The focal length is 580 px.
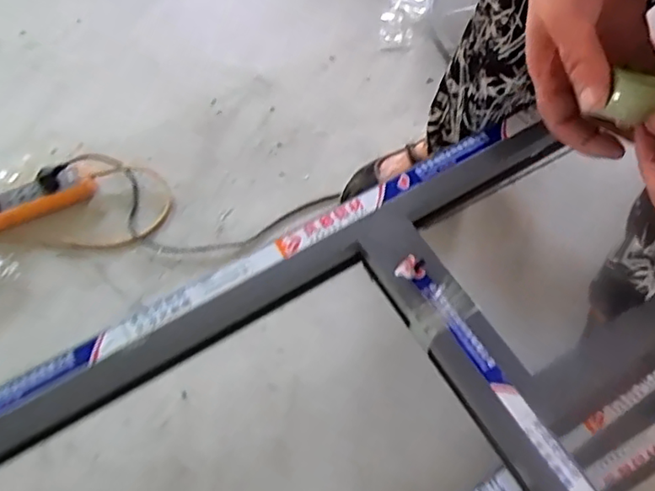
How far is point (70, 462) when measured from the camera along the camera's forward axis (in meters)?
0.840

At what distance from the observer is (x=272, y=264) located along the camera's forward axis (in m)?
0.748

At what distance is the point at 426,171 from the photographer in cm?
79.5

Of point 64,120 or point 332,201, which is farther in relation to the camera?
point 64,120

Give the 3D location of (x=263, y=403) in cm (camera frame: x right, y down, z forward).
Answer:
(-9.3, 23.5, 87.2)

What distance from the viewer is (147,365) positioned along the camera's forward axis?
730 mm

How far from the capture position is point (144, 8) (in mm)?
1384

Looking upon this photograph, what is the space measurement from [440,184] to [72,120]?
0.792 meters

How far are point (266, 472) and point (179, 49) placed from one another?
0.922 metres

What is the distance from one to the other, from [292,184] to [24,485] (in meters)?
0.602

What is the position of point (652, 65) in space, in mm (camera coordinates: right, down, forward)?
(215, -119, 362)

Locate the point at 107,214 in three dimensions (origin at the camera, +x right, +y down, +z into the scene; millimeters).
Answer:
(-391, -56, 1077)

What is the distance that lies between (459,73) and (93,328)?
685 mm

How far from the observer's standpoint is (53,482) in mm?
832

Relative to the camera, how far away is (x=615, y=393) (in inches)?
26.74

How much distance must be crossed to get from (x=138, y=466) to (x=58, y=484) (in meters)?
0.103

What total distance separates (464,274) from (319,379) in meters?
0.286

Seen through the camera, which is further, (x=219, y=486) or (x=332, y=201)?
(x=332, y=201)

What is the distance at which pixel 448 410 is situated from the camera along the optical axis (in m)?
0.848

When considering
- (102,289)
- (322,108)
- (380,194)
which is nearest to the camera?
(380,194)

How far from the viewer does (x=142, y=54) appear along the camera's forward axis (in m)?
1.298

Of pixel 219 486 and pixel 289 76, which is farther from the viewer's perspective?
pixel 289 76

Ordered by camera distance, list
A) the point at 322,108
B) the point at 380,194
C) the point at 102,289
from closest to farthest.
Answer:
the point at 380,194 < the point at 102,289 < the point at 322,108
